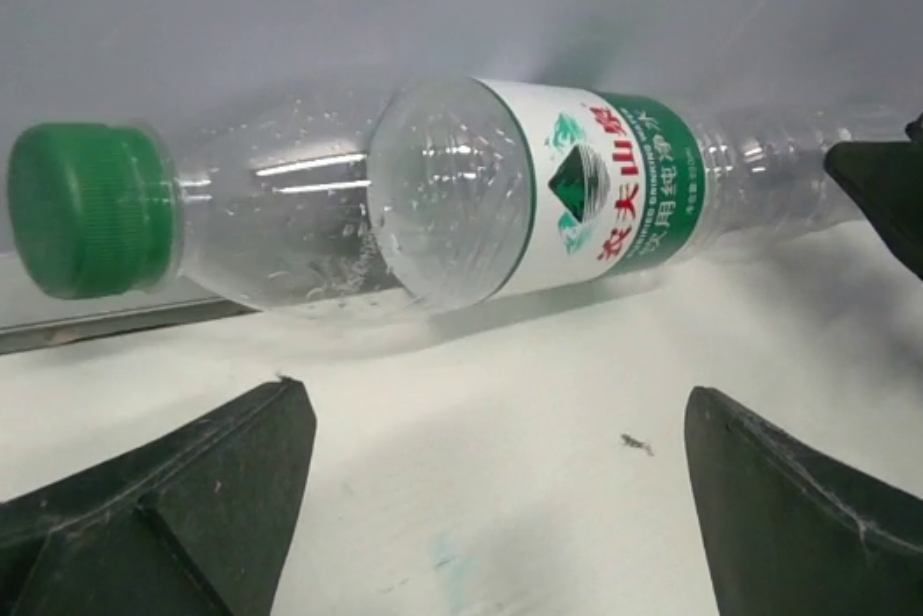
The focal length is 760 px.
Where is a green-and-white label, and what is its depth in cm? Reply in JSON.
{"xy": [613, 146], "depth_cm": 21.6}
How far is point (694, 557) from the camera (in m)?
0.223
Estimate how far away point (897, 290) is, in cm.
46.7
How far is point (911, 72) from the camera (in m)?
0.466
